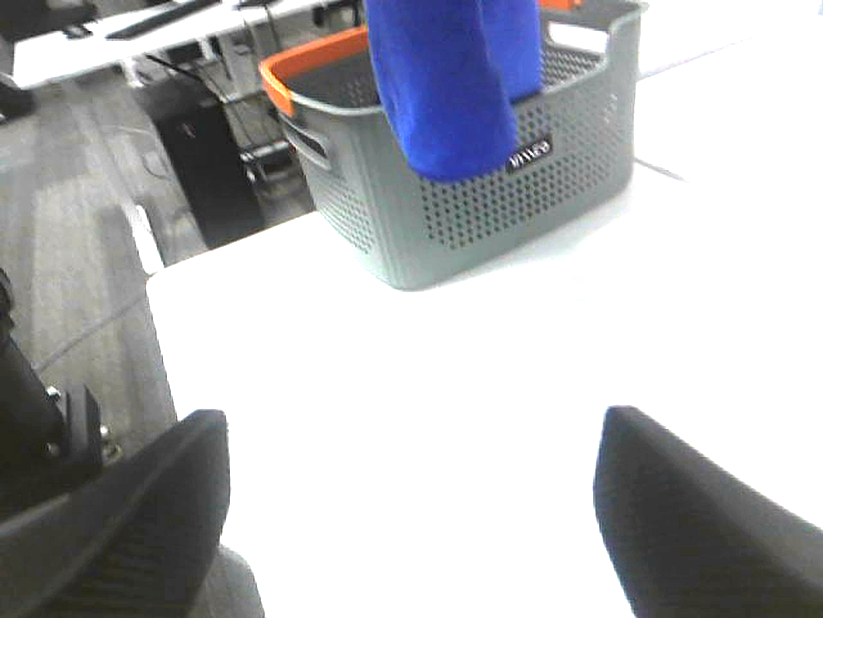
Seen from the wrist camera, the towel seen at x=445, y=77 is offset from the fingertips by 2.3cm right.
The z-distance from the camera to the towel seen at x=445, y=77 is 34.1cm.
